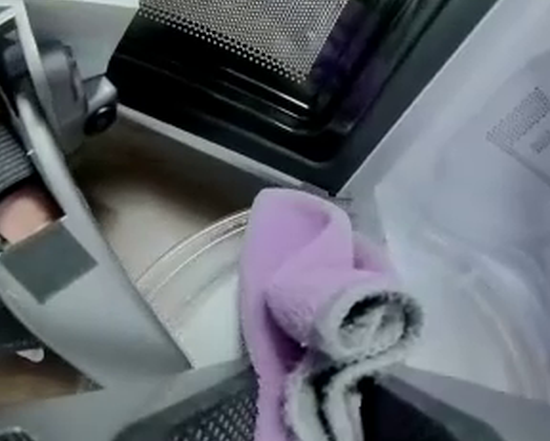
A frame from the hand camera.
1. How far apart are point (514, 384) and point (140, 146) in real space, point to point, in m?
The distance is about 0.332 meters.
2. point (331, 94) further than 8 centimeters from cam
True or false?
true
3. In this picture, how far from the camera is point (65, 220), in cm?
It's about 6.8 centimeters away.
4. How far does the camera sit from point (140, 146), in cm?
I'd say 20.9 centimeters.
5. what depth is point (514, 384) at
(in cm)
Estimated at 15.1 centimeters.
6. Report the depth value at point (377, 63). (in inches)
Roughly 5.7 inches.
